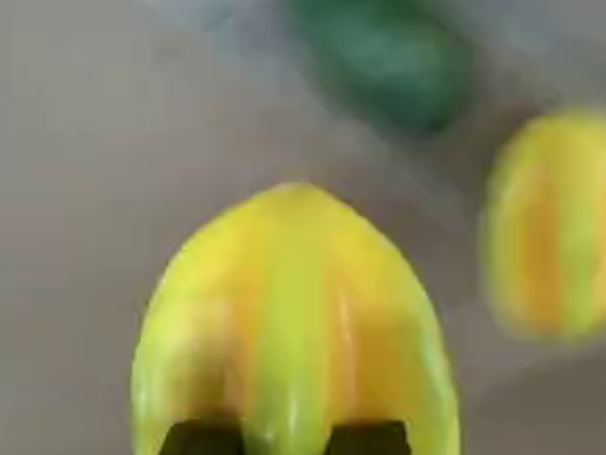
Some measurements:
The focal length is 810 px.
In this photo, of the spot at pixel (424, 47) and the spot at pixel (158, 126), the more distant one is the spot at pixel (158, 126).
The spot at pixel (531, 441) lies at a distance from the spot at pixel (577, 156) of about 8.4 inches.
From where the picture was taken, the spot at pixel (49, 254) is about 18.0 inches away.
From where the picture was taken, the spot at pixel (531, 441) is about 18.7 inches away.
